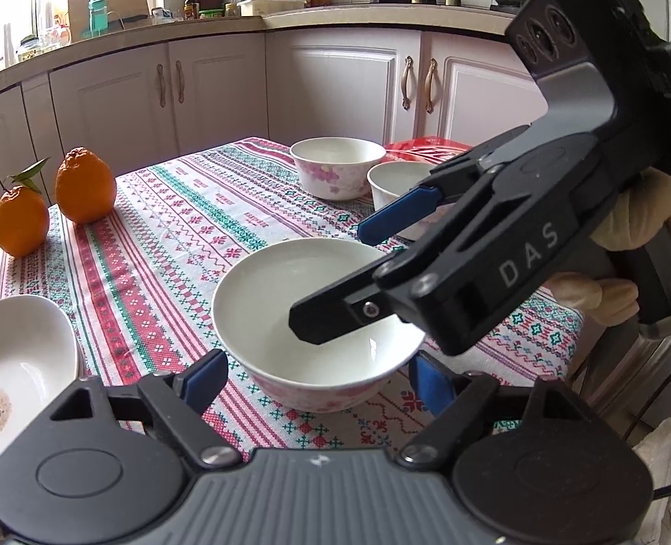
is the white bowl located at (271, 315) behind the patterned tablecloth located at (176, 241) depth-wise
No

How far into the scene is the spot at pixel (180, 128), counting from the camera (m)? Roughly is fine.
0.97 m

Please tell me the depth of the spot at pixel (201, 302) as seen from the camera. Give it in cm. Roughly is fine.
24 cm

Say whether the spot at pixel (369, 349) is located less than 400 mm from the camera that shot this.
Yes

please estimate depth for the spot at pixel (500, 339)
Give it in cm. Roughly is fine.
22 cm

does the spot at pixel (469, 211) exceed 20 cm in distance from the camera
No

